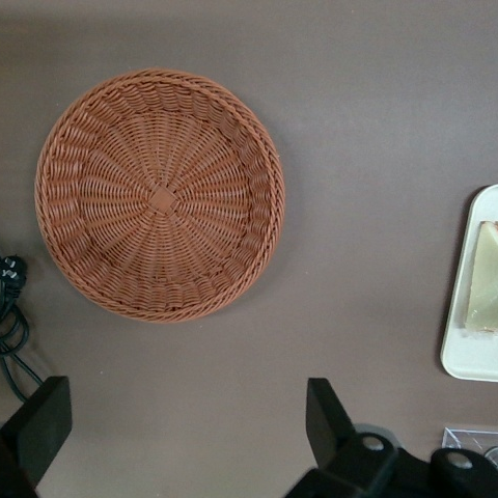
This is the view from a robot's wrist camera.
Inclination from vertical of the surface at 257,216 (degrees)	32
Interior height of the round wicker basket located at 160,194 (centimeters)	4.7
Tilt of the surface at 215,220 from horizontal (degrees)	4
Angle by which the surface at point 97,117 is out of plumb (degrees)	36
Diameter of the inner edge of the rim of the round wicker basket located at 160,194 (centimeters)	27.4
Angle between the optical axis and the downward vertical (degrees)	10
